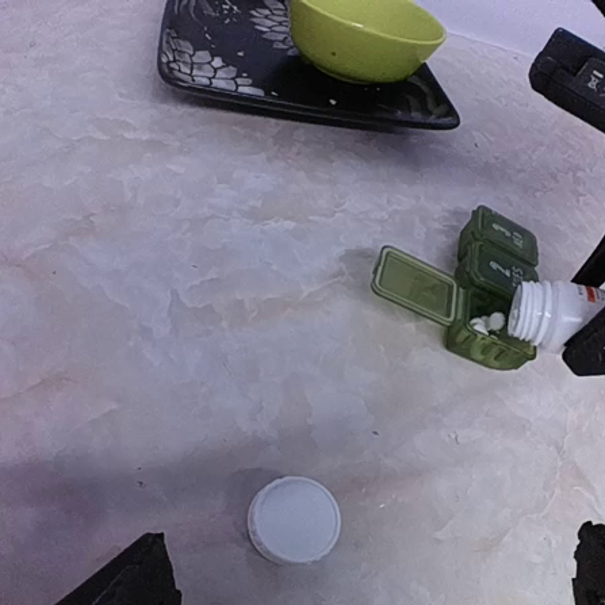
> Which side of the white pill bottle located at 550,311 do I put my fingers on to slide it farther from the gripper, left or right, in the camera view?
Left.
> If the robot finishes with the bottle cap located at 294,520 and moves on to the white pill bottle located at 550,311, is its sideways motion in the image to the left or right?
Right.
